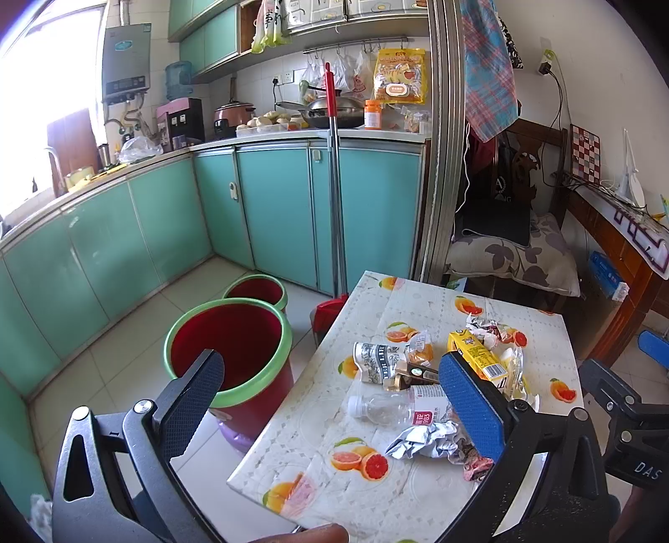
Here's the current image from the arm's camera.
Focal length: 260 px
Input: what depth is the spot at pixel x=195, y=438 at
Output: 64.7cm
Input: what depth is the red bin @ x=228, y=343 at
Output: 55.3cm
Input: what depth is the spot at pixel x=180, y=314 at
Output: 117.2cm
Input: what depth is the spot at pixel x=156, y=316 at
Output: 114.2cm
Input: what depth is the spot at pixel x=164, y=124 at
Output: 117.7cm
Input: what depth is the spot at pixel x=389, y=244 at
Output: 91.3cm
